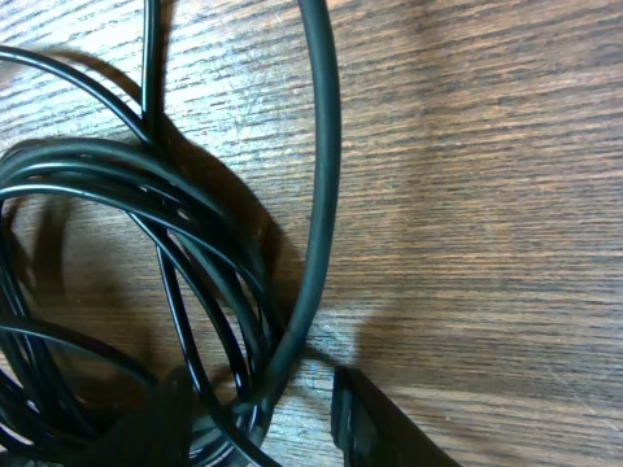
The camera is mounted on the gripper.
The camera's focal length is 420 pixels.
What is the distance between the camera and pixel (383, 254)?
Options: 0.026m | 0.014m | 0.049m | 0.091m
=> 0.091m
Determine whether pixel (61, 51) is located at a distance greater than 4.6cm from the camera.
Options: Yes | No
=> Yes
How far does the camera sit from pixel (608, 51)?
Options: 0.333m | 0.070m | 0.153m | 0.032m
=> 0.070m
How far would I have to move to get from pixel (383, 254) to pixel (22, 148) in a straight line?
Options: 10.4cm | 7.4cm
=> 10.4cm
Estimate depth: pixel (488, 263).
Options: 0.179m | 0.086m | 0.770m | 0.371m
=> 0.086m
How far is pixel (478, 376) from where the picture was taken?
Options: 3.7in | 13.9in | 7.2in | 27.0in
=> 3.7in
